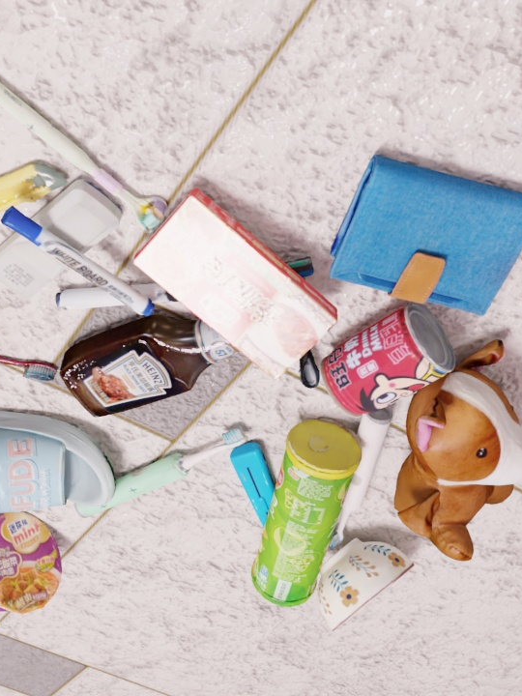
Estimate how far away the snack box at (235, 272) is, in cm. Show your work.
Opposite edges: (163, 223), (312, 348)
Physical size parallel to the image plane ≈ 15.4 cm
Size in the image = √((312 - 163)² + (348 - 223)²) = 194 px
Focal length ≈ 890 px
Depth = focal length × physical size / size in the image = 890 × 15.4 / 194 = 70.6 cm
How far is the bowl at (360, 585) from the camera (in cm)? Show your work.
Opposite edges: (323, 616), (402, 552)
Physical size parallel to the image plane ≈ 11.0 cm
Size in the image = √((402 - 323)² + (616 - 552)²) = 102 px
Depth = focal length × physical size / size in the image = 890 × 11.0 / 102 = 96.0 cm
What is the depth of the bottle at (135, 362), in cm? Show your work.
Opposite edges: (67, 388), (217, 334)
Physical size parallel to the image plane ≈ 14.0 cm
Size in the image = √((217 - 67)² + (388 - 334)²) = 159 px
Depth = focal length × physical size / size in the image = 890 × 14.0 / 159 = 78.4 cm
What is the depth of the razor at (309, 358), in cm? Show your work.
Opposite edges: (299, 257), (315, 387)
Physical size parallel to the image plane ≈ 11.1 cm
Size in the image = √((315 - 299)² + (387 - 257)²) = 131 px
Depth = focal length × physical size / size in the image = 890 × 11.1 / 131 = 75.4 cm
